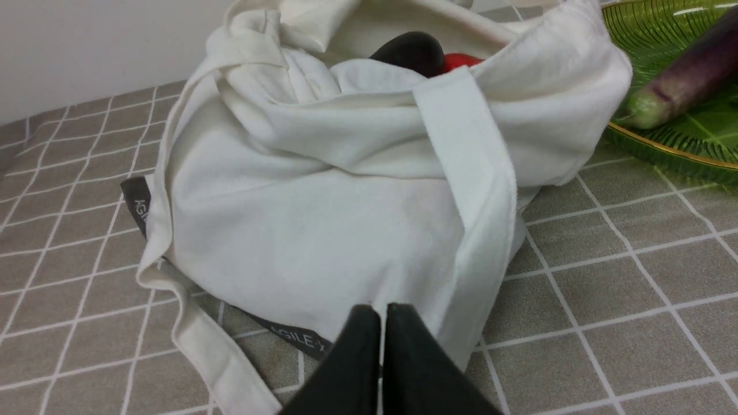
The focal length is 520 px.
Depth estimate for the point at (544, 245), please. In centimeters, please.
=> The camera is 31.4 centimeters from the point at (544, 245).
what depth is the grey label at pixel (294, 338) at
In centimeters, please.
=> It's roughly 27.7 centimeters from the lens.
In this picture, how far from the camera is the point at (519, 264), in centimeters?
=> Depth: 30.8 centimeters.
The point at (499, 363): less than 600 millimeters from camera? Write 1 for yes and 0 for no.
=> 1
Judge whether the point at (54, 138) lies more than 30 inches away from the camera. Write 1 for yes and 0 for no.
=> 0
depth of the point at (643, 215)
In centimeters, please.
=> Looks like 31.8 centimeters.
